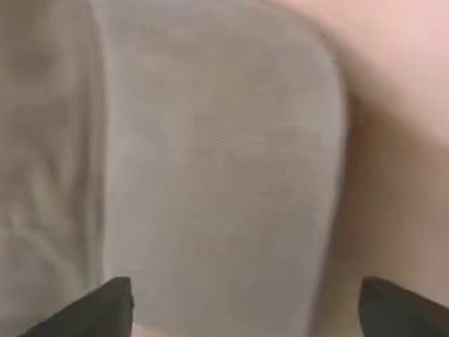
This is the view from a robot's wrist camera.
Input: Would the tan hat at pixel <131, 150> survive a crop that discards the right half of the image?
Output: yes
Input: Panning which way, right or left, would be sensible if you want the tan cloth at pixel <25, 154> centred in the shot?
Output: left
